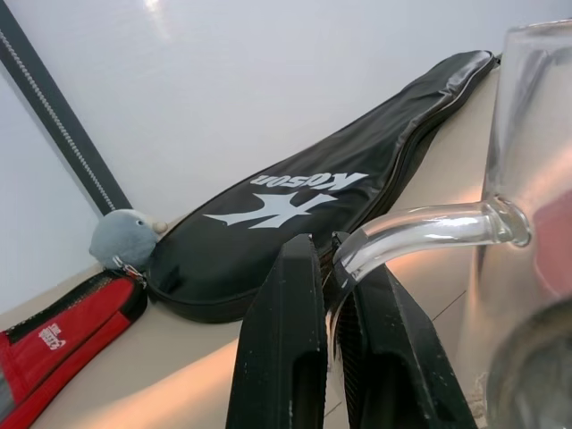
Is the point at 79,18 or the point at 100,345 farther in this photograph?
the point at 79,18

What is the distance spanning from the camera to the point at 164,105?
66.5 centimetres

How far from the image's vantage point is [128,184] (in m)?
0.66

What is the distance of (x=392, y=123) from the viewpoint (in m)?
0.43

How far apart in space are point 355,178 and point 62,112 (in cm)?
53.2

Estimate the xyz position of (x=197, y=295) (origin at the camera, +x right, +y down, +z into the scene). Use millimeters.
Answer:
(-72, 64, 283)

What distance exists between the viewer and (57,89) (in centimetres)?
58.8

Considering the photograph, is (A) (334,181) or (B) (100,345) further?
(A) (334,181)

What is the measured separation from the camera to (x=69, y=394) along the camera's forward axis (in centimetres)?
26.4

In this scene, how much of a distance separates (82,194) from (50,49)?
24.3 centimetres

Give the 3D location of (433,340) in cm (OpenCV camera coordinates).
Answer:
(2.6, 2.2, 6.3)

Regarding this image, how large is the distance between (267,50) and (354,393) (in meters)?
0.77

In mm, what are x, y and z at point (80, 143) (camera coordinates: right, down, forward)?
(-363, -125, 617)

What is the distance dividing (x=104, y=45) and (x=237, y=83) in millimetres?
244

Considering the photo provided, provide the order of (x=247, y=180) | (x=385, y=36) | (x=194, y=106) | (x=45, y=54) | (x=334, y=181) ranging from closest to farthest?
(x=334, y=181) → (x=247, y=180) → (x=45, y=54) → (x=194, y=106) → (x=385, y=36)

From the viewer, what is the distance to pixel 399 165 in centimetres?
35.4

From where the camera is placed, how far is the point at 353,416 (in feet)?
0.23

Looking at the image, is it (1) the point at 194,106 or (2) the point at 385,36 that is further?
(2) the point at 385,36

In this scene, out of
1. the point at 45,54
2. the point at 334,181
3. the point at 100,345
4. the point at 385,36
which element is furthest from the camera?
the point at 385,36

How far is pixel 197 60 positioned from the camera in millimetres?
677

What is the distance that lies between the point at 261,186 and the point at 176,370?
23.9 centimetres

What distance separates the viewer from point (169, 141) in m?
0.68

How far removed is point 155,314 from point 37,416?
0.10m
